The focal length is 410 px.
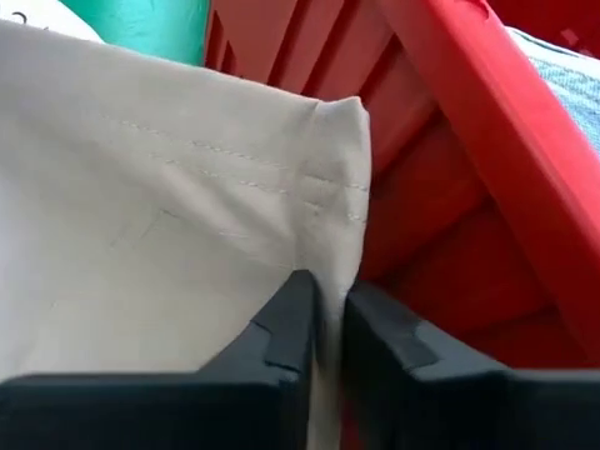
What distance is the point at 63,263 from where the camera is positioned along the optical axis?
16.2cm

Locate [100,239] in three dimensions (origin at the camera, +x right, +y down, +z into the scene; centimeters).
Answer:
(-8.3, 0.6, 16.3)

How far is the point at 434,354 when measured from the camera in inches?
2.48

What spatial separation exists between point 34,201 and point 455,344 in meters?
0.17

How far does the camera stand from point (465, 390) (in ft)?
0.15

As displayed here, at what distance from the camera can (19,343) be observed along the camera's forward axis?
15.4 centimetres

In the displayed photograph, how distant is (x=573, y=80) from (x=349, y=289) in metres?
0.12

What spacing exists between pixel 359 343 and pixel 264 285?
0.199ft

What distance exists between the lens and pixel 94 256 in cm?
16.2

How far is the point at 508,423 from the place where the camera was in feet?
0.13

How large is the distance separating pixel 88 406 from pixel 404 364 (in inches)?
1.75

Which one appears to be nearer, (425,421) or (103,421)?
(103,421)

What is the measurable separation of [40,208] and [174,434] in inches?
6.55

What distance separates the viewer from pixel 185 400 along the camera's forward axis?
34 mm

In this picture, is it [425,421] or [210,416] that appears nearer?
[210,416]

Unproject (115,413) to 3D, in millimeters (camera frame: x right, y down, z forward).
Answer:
(-16, 16, 34)

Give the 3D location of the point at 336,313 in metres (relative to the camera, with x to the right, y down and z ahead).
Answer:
(0.009, 0.021, 0.098)

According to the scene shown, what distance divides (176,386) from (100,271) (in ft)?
0.48

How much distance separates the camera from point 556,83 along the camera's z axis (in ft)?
0.50

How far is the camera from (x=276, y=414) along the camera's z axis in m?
0.04
